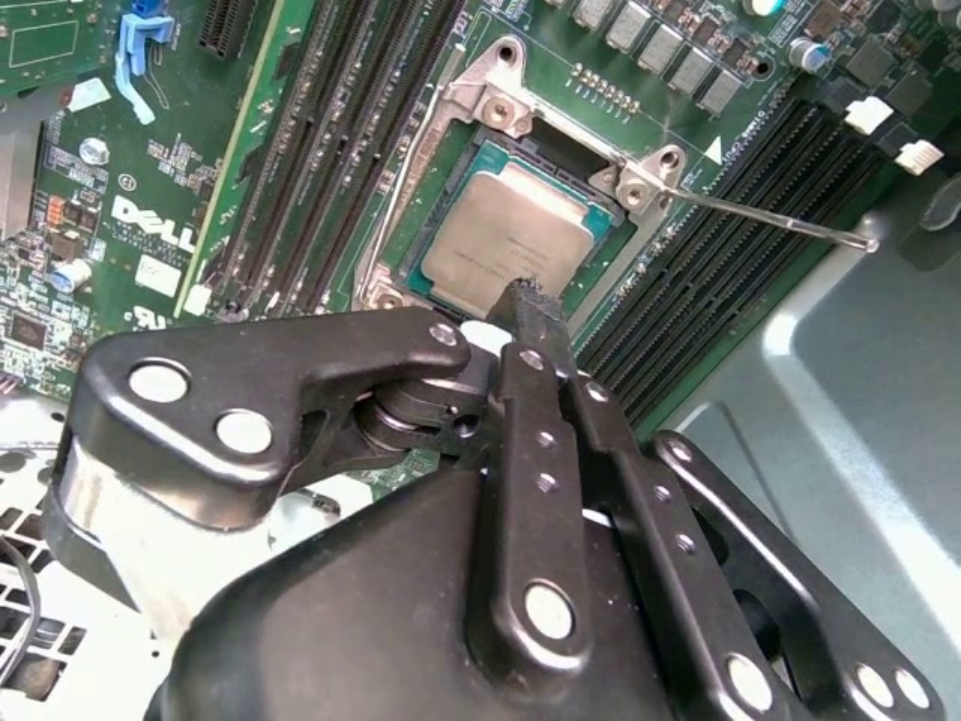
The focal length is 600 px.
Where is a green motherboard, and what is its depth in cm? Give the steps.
Location: (328, 156)
Edges: (32, 216), (858, 216)
Span in pixels = 858 − 32 = 826 px
True span ≈ 25.9 cm
Distance from the camera = focal length × true span ÷ span in pixels = 600 × 25.9 ÷ 826 = 18.8 cm
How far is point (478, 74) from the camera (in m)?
0.16
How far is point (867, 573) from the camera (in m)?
0.14
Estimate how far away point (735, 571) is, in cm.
10.6
